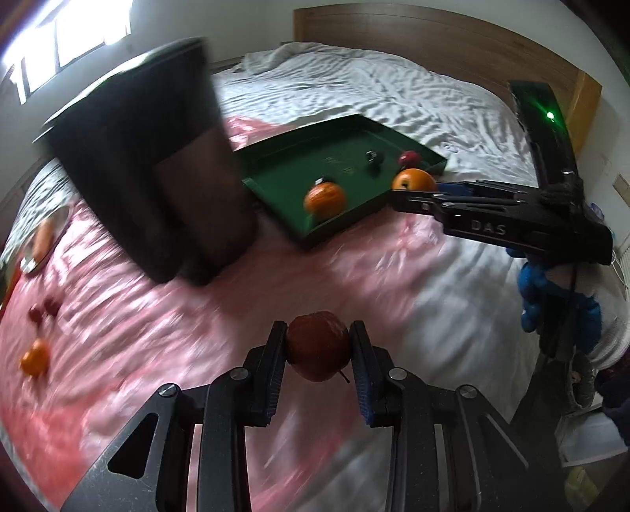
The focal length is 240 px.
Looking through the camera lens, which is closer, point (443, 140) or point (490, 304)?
point (490, 304)

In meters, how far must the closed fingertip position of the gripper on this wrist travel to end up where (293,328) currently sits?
0.026

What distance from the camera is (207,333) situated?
0.193 metres

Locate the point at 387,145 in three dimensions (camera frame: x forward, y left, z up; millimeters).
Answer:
(416, -138, 235)

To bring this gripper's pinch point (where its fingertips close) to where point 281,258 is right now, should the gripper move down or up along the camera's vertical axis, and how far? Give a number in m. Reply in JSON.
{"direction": "up", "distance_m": 0.043}

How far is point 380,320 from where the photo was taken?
18.7 centimetres

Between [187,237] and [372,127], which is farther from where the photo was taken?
[372,127]

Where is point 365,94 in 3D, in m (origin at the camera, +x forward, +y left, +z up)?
(0.613, -0.155, 0.540)

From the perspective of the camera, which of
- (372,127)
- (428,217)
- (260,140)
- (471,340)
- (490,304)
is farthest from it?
(372,127)

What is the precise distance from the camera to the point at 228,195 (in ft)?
0.706

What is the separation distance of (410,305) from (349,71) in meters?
1.000

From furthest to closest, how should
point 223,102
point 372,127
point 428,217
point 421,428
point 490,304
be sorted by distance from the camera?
1. point 223,102
2. point 372,127
3. point 428,217
4. point 490,304
5. point 421,428

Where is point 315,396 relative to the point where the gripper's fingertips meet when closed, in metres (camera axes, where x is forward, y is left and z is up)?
(0.023, 0.000, -0.058)

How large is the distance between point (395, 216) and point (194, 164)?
0.225 metres

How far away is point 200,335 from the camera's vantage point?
0.627ft

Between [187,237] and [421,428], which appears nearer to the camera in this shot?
[421,428]

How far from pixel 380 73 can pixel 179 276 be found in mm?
954

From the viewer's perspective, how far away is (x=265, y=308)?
205mm

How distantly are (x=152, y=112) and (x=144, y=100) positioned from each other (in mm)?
12

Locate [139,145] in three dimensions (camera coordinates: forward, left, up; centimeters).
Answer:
(11.4, 11.7, 8.0)

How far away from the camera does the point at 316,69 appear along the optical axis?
2.652ft

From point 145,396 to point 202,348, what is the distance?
0.240 ft

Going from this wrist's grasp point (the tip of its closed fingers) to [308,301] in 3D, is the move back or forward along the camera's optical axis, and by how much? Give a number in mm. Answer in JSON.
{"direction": "forward", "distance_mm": 76}

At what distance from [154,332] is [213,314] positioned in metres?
0.067

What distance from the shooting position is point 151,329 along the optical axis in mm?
192

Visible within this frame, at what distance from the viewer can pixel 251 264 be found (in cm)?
25.2

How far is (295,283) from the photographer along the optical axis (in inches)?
8.82
